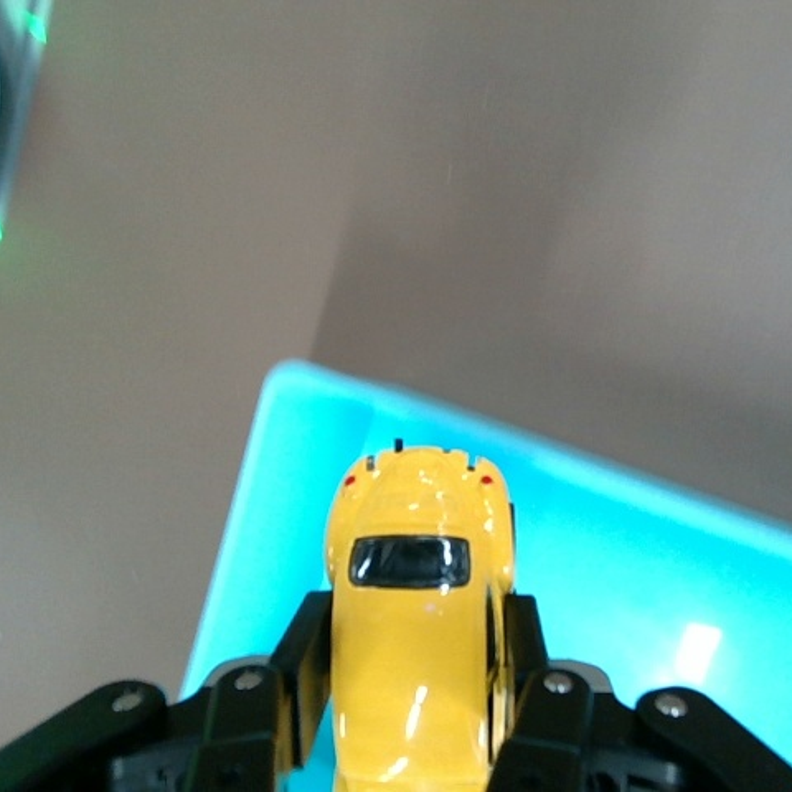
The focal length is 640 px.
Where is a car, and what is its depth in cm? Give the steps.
Position in the image: (419, 527)
Edge pixels: (332, 617), (502, 617)
Span in pixels = 502 − 332 = 170 px
True span ≈ 3.9 cm
Depth = focal length × true span ÷ span in pixels = 640 × 3.9 ÷ 170 = 14.7 cm
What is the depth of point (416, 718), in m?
0.137
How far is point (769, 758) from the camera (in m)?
0.095
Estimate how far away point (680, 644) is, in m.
0.316
